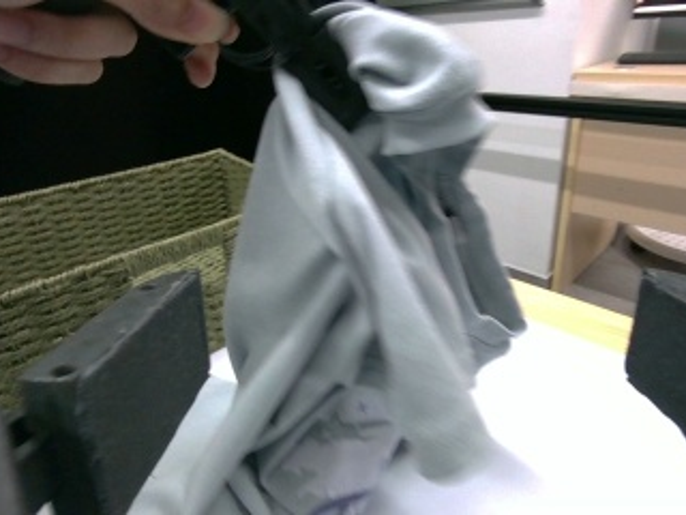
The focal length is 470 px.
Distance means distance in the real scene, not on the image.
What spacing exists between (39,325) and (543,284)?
1517mm

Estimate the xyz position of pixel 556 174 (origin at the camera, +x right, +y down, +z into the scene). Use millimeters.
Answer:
(655, -254, 1386)

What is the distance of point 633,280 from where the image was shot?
5.294 feet

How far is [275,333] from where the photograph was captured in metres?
0.193

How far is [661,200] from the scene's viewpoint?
1.231 m

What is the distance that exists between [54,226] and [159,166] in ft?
0.459

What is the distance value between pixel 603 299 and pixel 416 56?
162.6 centimetres

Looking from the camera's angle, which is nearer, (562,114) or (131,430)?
(131,430)

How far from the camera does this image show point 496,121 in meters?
1.457

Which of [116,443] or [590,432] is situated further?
[590,432]

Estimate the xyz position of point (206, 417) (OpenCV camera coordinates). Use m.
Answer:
(-0.102, 0.120, 0.358)

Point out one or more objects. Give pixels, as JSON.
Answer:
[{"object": "cloth", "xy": [371, 299]}]

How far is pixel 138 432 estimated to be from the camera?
0.072 meters

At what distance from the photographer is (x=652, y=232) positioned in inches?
66.21

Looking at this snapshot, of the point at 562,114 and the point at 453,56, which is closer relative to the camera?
the point at 453,56

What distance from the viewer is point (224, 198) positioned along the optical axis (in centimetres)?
69.2

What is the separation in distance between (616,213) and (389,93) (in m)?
1.424

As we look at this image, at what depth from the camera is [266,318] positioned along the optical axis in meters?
0.193
